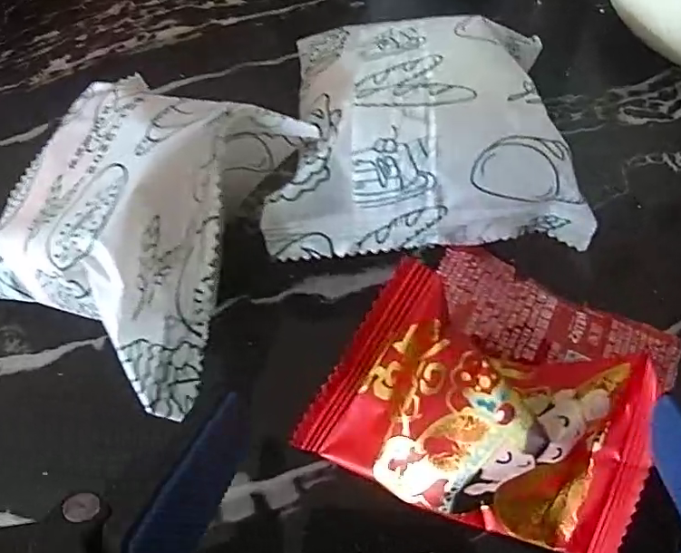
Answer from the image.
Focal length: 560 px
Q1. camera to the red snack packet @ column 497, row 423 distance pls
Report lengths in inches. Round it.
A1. 4

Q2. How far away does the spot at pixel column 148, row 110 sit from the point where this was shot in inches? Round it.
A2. 5

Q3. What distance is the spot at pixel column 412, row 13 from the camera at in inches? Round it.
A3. 9

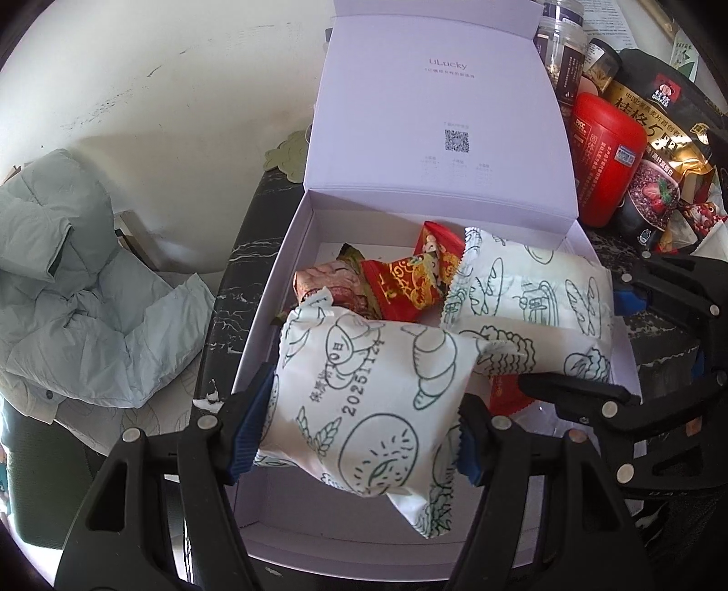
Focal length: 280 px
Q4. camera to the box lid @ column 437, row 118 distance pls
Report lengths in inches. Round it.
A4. 7

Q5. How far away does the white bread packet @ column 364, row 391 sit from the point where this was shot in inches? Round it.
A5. 3

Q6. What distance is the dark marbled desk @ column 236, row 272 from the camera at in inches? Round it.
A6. 9

